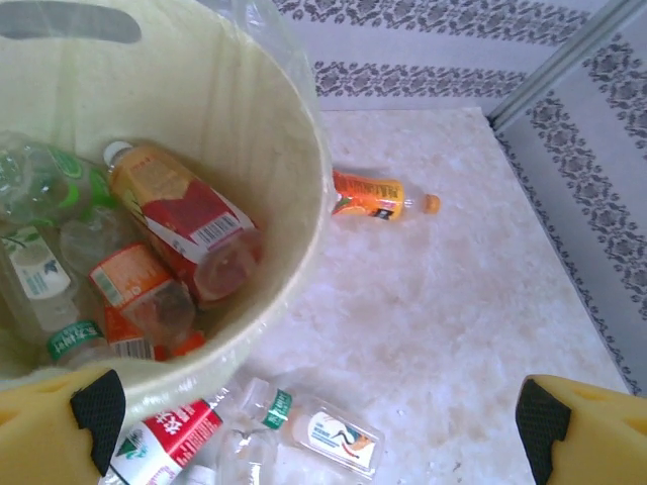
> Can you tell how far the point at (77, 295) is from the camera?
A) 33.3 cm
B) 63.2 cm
A) 33.3 cm
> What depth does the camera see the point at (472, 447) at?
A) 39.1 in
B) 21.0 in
B) 21.0 in
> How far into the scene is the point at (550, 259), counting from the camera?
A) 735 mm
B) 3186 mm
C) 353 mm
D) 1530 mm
A) 735 mm
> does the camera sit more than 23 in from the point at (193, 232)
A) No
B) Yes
A) No
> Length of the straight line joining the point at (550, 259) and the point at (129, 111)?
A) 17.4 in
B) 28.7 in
B) 28.7 in
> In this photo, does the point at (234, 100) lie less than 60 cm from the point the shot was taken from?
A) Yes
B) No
A) Yes
